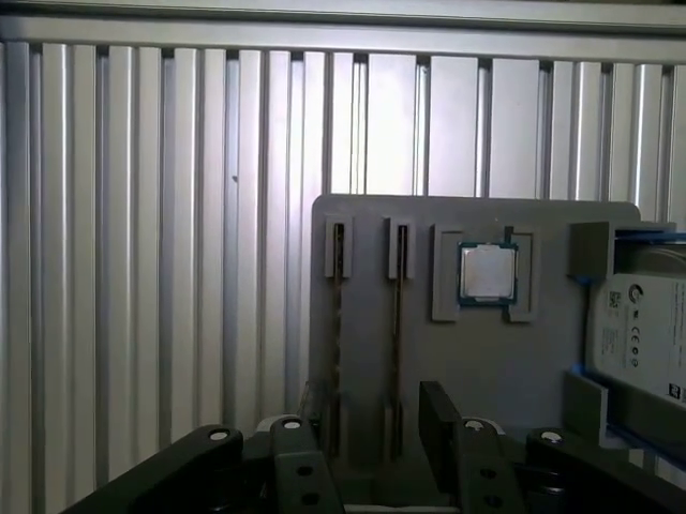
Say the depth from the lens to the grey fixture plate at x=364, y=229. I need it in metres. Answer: approximately 0.256 m
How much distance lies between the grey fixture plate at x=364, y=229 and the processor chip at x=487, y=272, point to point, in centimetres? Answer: approximately 7.7 cm
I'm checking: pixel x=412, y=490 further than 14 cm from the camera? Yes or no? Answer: yes
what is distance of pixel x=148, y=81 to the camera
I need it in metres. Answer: approximately 0.259 m
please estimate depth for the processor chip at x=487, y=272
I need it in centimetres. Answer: approximately 25.0 cm
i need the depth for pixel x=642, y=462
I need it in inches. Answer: approximately 11.0 in
